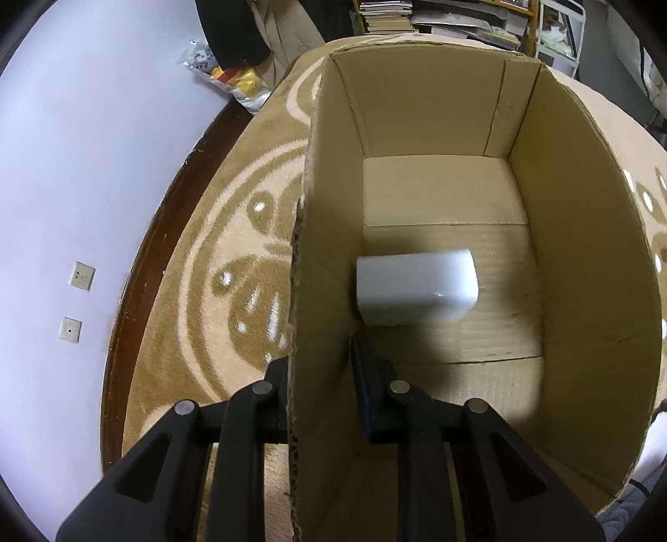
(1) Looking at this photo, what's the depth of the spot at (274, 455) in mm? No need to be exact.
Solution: 158 mm.
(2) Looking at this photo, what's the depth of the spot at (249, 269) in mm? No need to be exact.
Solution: 221 mm.
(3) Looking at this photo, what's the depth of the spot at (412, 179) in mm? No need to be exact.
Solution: 192 mm.
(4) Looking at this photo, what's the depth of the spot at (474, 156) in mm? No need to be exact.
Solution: 184 mm.
